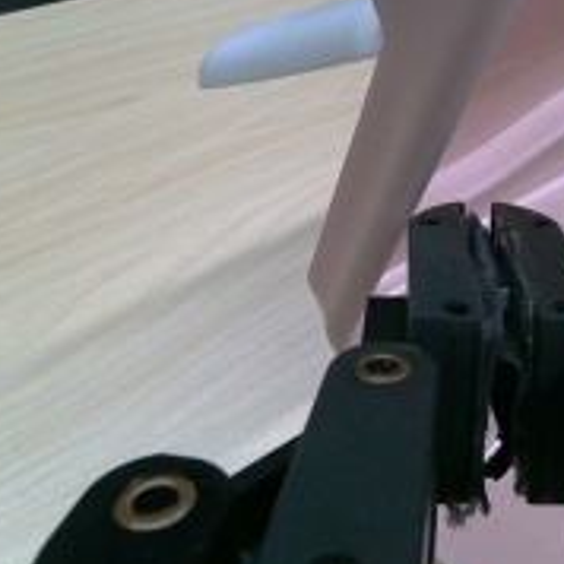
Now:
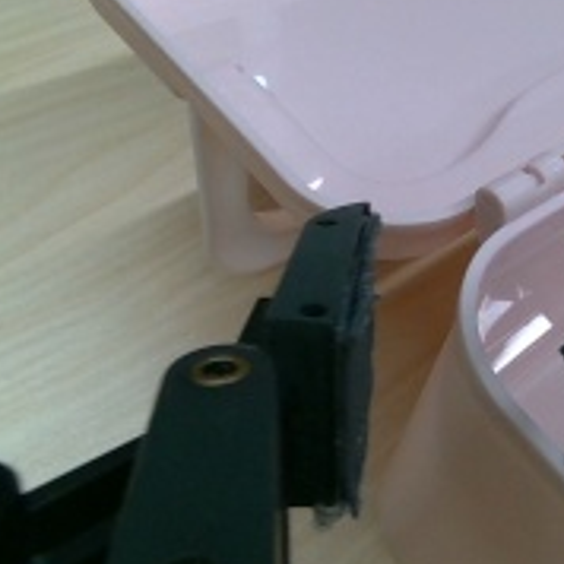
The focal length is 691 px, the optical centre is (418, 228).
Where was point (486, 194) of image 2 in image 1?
moved
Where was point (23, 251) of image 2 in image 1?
[38, 375]
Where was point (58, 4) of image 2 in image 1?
[72, 142]
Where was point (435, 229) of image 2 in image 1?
moved
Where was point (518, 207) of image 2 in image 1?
moved
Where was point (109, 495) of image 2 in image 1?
on the gripper
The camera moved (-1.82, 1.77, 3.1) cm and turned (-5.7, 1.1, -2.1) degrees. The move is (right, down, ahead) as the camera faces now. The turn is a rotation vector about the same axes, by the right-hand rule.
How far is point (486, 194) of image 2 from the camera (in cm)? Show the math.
Match in image 1: it moved, so can't triangulate
Depth by eye ≈ 13.7 cm
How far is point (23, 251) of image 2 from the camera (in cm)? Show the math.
Match in image 1: (38, 375)
Lens distortion: small
With the camera's turn undone = (38, 375) rotated by (5.7, -1.1, 2.1) degrees = (23, 292)
Shift in y = 292 − 251 = 41 px
Pixels from centre = 292 − 228 = 64 px
Depth = (focal length × move down − pixels from centre × move ahead) ÷ shift = (691 × 1.77 − 64 × 3.1) ÷ 41 = (1223.07 − 198.4) ÷ 41 = 1024.67 ÷ 41 = 25.0 cm
